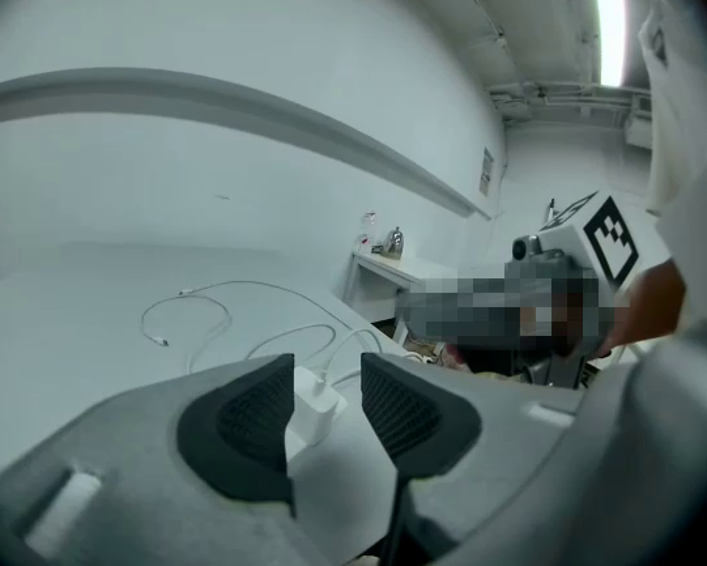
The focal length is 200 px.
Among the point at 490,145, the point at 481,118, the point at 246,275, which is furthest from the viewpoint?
the point at 490,145

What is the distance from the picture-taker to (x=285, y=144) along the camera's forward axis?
33.90 inches

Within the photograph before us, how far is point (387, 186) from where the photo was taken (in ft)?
4.584

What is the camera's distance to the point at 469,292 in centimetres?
12.7

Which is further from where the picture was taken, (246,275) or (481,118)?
(481,118)

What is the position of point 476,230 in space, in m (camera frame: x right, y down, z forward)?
(1.893, -0.756, 2.736)

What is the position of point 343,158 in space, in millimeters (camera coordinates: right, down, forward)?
(-52, -782, 1096)

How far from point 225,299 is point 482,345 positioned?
1.650ft

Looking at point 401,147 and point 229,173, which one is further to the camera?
point 401,147

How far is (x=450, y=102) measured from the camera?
4.263 ft

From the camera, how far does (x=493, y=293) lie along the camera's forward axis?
117mm

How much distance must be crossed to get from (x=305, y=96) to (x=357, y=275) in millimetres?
1195

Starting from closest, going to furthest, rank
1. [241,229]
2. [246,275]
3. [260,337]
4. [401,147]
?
[260,337] < [246,275] < [241,229] < [401,147]

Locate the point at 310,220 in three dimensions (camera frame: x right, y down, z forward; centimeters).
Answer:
(-25.8, -38.0, 112.8)

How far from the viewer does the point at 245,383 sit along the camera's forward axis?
73mm

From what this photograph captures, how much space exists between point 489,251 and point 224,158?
3507mm

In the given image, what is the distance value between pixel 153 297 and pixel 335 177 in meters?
1.118

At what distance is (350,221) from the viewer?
1.315 metres

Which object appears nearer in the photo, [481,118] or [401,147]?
[401,147]

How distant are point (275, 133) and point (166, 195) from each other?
632 millimetres

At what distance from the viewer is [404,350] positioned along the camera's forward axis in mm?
418

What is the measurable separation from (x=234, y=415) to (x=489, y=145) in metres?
3.296

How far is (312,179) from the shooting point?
103.7cm
